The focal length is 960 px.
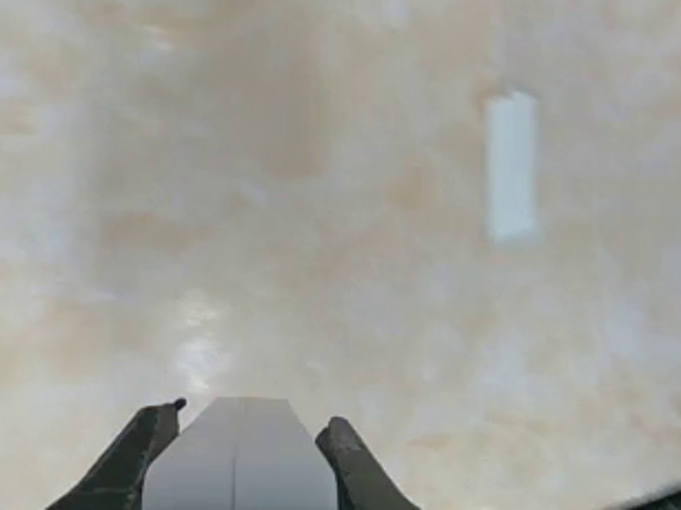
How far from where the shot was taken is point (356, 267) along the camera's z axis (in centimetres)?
37.8

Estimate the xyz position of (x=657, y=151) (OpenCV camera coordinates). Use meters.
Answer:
(0.141, -0.046, 0.453)

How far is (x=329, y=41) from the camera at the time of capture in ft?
1.160

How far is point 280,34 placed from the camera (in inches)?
13.49

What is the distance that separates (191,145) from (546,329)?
0.192 metres

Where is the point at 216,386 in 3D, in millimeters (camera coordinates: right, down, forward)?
(-47, 50, 354)

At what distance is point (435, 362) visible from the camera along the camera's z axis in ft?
1.342

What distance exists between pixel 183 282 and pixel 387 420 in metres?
0.113

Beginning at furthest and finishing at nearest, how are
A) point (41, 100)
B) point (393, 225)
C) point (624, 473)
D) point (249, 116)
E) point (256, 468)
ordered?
point (624, 473) > point (393, 225) > point (249, 116) > point (41, 100) > point (256, 468)

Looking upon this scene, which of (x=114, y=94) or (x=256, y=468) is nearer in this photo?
(x=256, y=468)

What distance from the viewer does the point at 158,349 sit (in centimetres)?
33.9

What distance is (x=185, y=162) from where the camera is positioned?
0.332 meters

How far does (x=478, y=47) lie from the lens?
0.389m

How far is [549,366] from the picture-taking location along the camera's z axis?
445 millimetres

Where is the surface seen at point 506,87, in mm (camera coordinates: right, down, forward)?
(65, -67, 401)

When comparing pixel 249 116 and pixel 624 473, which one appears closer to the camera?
pixel 249 116

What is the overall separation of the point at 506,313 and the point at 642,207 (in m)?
0.087

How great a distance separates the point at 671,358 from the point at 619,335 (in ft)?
0.132

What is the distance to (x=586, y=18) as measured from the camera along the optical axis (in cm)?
41.7

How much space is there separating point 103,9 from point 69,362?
11.8cm

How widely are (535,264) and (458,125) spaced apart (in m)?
0.077

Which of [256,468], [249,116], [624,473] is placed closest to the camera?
[256,468]

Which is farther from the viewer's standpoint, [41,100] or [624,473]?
[624,473]
